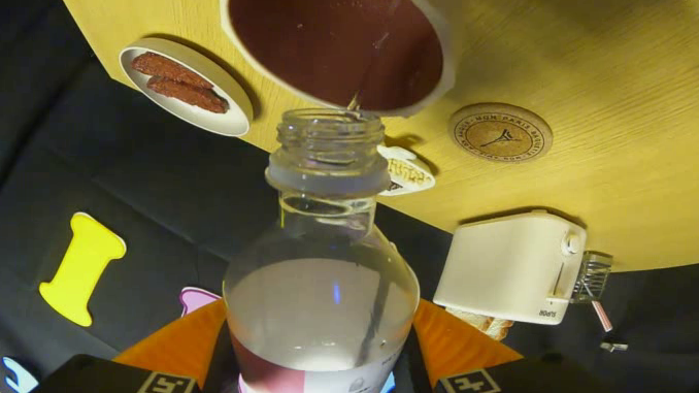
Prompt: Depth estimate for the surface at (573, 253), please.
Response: 35.7 centimeters

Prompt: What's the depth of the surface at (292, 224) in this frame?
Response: 9.6 centimeters

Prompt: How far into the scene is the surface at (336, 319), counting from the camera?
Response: 8.8 centimeters

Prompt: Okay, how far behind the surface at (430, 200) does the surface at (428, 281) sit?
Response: 13.9 centimeters

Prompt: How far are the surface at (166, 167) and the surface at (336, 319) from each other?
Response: 67.1 centimeters

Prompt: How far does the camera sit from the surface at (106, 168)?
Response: 60.5 centimeters

